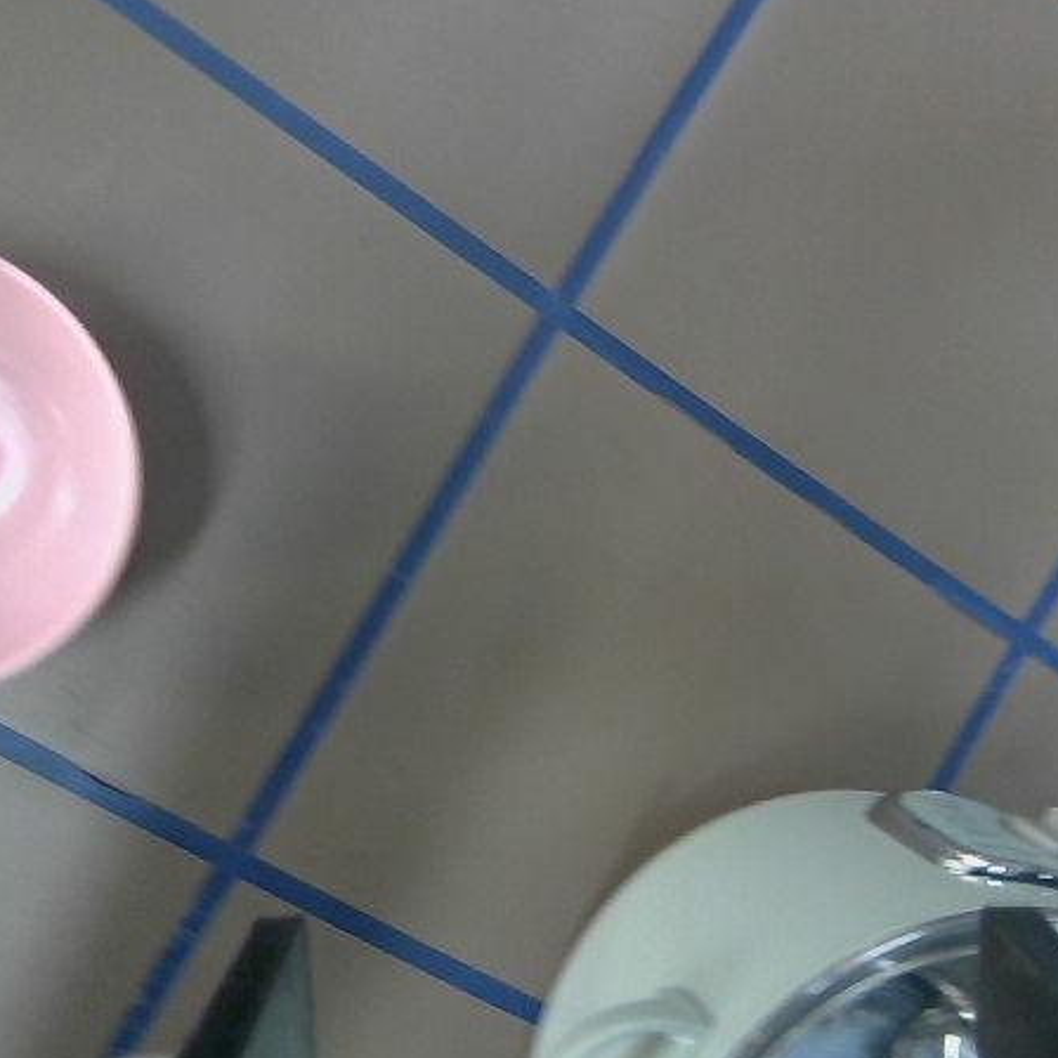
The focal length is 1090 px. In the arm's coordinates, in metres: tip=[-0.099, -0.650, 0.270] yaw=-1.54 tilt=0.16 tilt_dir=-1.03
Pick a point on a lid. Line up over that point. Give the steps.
Lid: pixel (877, 1037)
Spot straight below the gripper: (489, 675)
Offset right in the image ≈ 0.121 m
Offset up in the image ≈ -0.113 m
Image right, in the arm's axes = (cos(yaw), sin(yaw)) = (cos(-1.54), sin(-1.54)) = (0.031, -1.000)
Image up, in the arm's axes = (-sin(yaw), cos(yaw)) = (1.000, 0.031)
Move = offset right · image right + offset up · image up = 0.121 · (0.031, -1.000) + (-0.113) · (1.000, 0.031) = (-0.109, -0.125) m
New position = tip + move = (-0.099, -0.650) + (-0.109, -0.125) = (-0.208, -0.775) m
Length of the move = √((-0.109)² + (-0.125)²) = 0.166 m
Lined up to begin with (within 0.02 m)? 0.166 ≥ 0.02, so no
